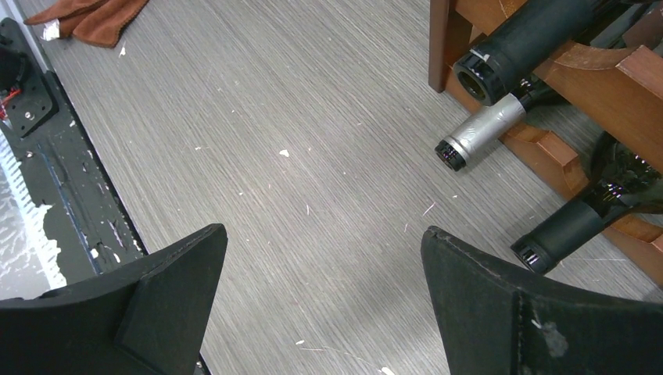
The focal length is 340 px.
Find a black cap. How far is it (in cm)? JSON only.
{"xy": [454, 160], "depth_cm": 26.5}
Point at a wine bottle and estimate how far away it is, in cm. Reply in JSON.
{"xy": [549, 21], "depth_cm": 15.5}
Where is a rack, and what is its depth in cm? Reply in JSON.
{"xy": [595, 76], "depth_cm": 15.8}
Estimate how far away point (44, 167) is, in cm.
43.7
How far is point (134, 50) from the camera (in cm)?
43.3
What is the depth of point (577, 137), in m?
0.280
